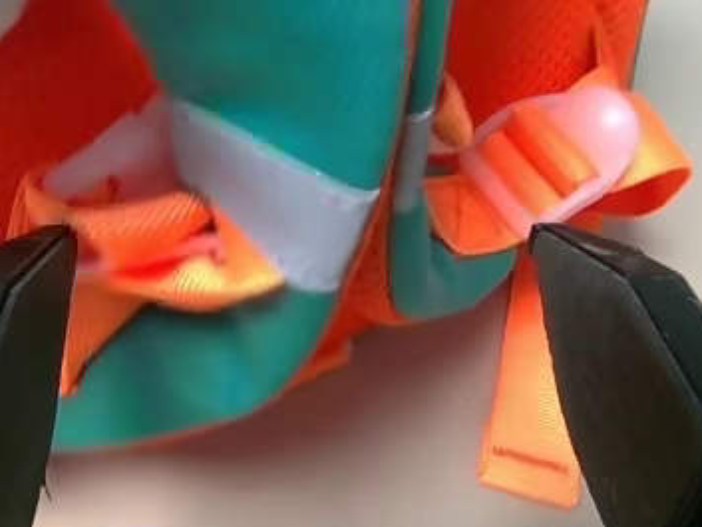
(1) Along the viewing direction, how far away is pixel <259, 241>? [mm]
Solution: Its depth is about 118 millimeters.
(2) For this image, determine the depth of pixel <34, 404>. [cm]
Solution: 9.8 centimeters or so.
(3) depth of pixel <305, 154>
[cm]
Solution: I'd estimate 10.5 centimeters.
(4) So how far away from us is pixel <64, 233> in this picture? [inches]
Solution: Pixel <64, 233> sits about 4.4 inches away.
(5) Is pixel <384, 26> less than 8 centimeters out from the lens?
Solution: No.
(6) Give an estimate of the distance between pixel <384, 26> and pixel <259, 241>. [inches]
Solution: I get 1.5 inches.
